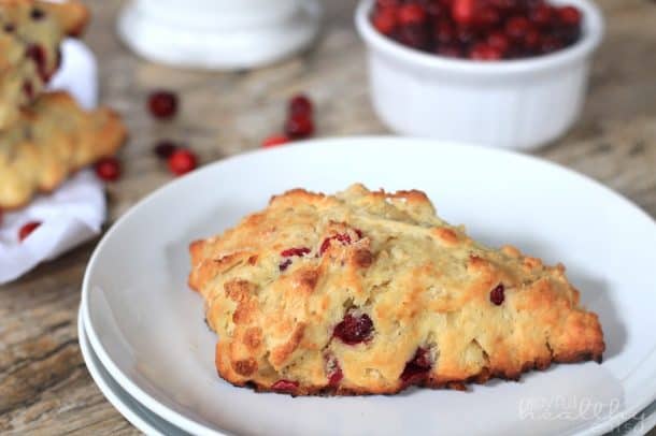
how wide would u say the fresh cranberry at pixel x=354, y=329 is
1.1 centimeters
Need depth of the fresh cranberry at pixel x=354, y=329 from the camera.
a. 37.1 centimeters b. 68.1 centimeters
a
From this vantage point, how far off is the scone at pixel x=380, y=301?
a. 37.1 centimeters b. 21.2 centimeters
a
